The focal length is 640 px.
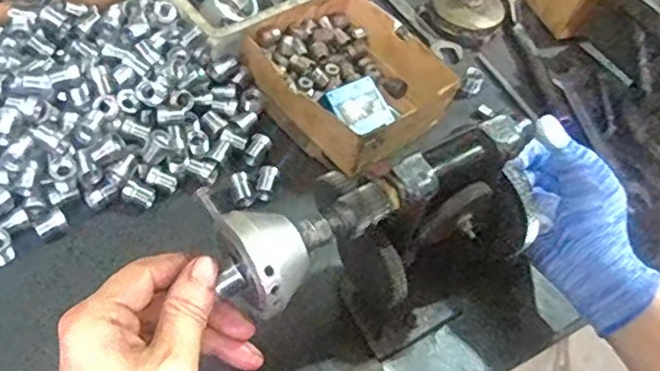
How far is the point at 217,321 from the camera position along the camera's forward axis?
316 millimetres

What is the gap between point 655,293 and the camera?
0.451m

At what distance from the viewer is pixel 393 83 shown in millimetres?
627

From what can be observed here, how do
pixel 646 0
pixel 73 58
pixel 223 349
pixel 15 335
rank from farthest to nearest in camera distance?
pixel 646 0, pixel 73 58, pixel 15 335, pixel 223 349

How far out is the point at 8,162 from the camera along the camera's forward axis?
45.0cm

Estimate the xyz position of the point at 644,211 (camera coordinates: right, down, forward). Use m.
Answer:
(0.271, 0.021, 0.599)

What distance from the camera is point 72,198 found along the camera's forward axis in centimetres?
48.1

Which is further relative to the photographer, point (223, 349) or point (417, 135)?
point (417, 135)

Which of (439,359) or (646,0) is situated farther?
(646,0)

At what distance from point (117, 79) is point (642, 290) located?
1.373 ft

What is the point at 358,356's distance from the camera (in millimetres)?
465

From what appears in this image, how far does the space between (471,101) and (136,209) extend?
34.2 cm

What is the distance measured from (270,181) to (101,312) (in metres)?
0.261

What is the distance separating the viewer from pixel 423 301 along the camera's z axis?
1.624ft

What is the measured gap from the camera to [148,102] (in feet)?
1.711

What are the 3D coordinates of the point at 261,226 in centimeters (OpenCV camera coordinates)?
(-3.3, 1.9, 30.2)

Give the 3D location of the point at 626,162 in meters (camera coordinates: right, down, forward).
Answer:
(0.274, -0.023, 0.641)

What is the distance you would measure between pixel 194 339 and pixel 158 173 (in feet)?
0.849

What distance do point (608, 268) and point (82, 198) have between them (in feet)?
1.255

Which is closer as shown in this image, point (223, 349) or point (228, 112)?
point (223, 349)

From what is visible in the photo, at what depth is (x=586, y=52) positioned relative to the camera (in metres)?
0.718

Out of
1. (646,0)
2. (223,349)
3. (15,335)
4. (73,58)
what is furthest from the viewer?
(646,0)

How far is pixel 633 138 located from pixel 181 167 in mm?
427
